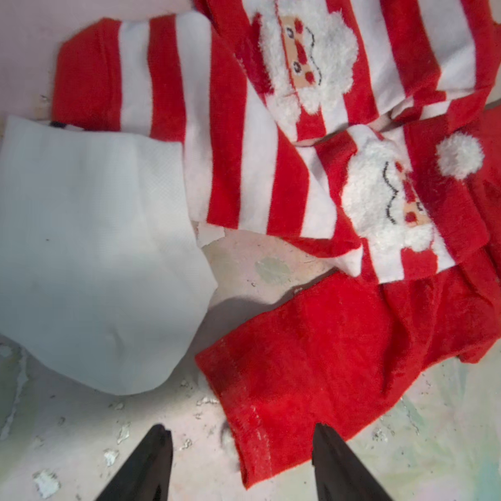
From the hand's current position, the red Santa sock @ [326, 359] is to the right.
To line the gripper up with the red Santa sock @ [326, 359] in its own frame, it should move 44 mm to the right and 20 mm down.
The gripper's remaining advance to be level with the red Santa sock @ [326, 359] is 50 mm.
